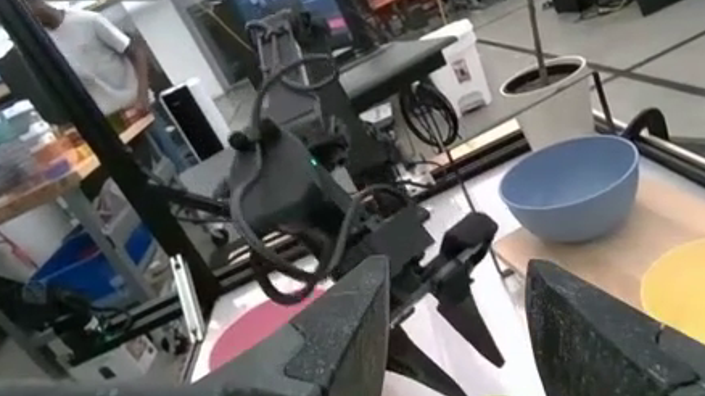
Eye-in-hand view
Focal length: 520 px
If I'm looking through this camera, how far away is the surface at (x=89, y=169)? 234.5 centimeters.
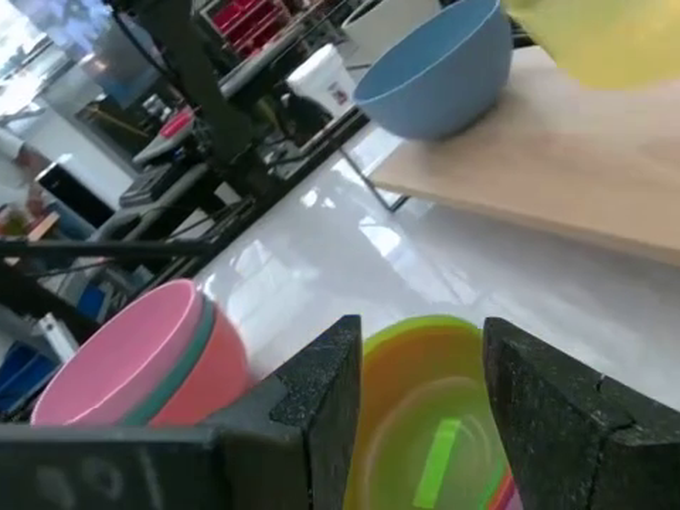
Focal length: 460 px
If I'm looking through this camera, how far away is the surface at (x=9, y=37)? 444.8 centimeters.
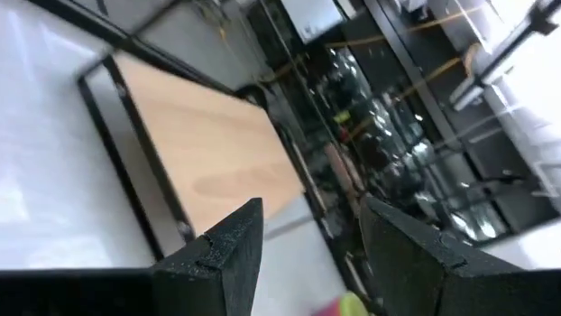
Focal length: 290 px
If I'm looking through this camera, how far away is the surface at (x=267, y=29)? 434.0 centimeters.
